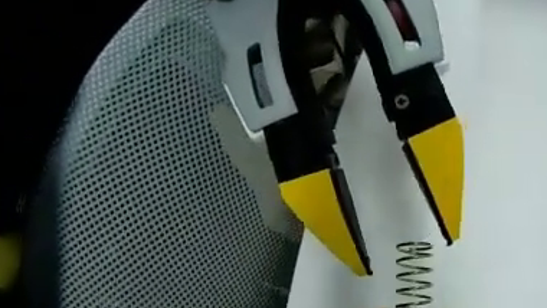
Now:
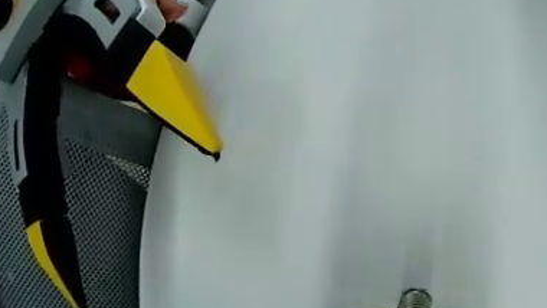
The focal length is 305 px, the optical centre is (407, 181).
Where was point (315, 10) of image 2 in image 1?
[493, 56]
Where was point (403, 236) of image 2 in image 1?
out of view
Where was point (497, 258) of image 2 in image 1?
out of view
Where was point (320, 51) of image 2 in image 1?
[505, 93]
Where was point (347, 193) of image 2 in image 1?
[539, 209]
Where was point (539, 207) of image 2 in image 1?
out of view
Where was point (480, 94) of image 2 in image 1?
out of view
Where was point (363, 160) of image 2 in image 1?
out of view
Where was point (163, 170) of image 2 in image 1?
[344, 166]
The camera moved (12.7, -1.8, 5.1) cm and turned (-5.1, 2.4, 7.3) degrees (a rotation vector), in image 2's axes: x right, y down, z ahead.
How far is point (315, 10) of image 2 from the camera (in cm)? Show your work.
In image 1: (493, 56)
Lens distortion: too large to triangulate
Estimated depth ≈ 20.7 cm
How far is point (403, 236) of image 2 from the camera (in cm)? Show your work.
In image 1: out of view, so can't triangulate
Estimated depth ≈ 16.5 cm
